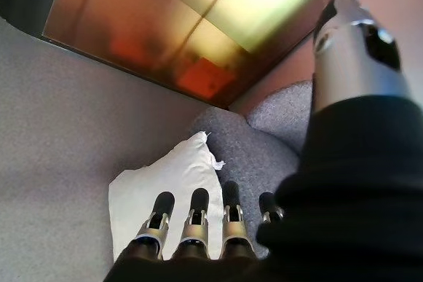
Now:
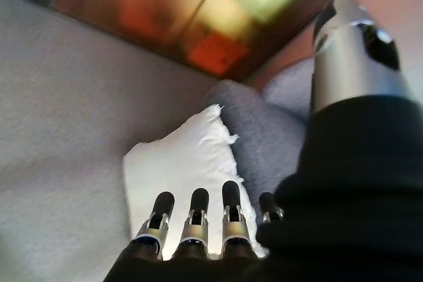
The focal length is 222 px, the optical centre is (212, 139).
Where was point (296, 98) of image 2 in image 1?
[280, 123]
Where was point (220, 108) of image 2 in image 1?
[207, 135]
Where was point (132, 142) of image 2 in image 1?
[117, 170]
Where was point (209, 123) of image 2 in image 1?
[196, 150]
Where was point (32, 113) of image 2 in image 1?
[15, 142]
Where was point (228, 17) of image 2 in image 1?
[216, 45]
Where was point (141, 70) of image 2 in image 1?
[130, 96]
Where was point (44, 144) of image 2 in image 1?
[25, 174]
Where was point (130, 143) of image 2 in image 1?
[116, 171]
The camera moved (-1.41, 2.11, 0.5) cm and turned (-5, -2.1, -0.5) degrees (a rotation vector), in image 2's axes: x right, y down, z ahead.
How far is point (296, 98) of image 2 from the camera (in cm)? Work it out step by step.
Same point in image 1: (280, 123)
Lens distortion: small
Without the rotation = (280, 123) rotated by (5, 2.1, 0.5) degrees = (290, 104)
Shift in x = 290 - 296 = -6 px, too small to triangulate
Estimated depth ~ 84.7 cm
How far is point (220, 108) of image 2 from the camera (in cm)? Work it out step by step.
Same point in image 1: (207, 135)
Lens distortion: small
Without the rotation = (207, 135) rotated by (5, 2.1, 0.5) degrees = (215, 116)
Shift in y = 116 - 108 = 8 px, too small to triangulate
Estimated depth ~ 67.4 cm
